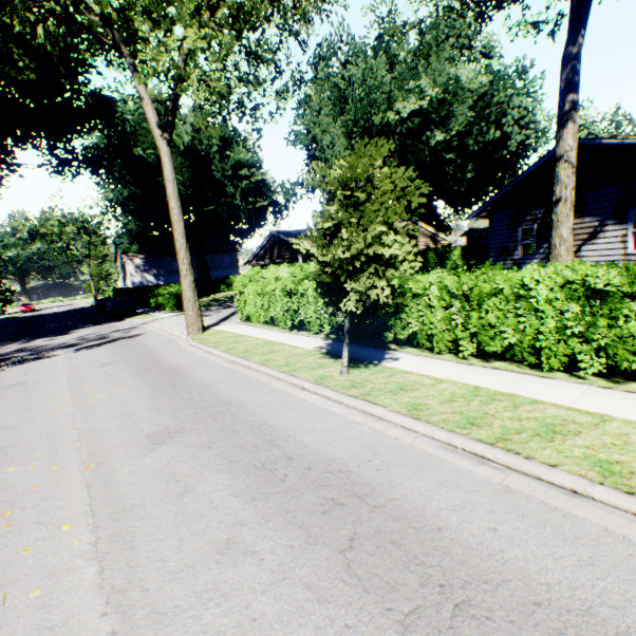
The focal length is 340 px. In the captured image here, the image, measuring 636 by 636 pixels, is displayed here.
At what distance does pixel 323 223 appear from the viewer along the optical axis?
6942 mm

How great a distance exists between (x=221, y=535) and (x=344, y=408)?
3416 mm

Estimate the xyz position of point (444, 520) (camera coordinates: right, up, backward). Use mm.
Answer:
(1354, -2179, -3717)

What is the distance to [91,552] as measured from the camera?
3722mm

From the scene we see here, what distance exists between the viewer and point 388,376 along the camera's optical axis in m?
7.90

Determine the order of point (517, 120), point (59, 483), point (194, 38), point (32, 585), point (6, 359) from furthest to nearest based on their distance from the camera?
point (517, 120) > point (6, 359) > point (194, 38) > point (59, 483) > point (32, 585)

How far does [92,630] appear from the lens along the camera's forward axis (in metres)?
2.88

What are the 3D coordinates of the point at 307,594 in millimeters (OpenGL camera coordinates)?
(-94, -2437, -3027)

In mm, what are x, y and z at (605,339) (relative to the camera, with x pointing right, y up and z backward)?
(5331, -400, -6409)

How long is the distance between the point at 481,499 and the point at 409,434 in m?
1.61

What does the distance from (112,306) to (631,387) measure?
31803 millimetres

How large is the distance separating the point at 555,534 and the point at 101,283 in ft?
264

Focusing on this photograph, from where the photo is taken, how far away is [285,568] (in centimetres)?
330

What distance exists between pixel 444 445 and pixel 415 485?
108 cm

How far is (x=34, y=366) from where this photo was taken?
1343 centimetres

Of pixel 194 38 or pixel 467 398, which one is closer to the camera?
pixel 467 398

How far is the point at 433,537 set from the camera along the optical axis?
351cm

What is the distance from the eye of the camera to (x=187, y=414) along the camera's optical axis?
7.16 metres

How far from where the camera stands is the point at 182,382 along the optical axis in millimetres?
9356

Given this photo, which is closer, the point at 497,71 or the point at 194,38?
the point at 194,38

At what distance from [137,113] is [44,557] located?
5082 cm

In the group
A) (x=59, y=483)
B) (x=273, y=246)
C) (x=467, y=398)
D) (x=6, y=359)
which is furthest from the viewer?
(x=273, y=246)

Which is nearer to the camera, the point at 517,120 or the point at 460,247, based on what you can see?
the point at 460,247
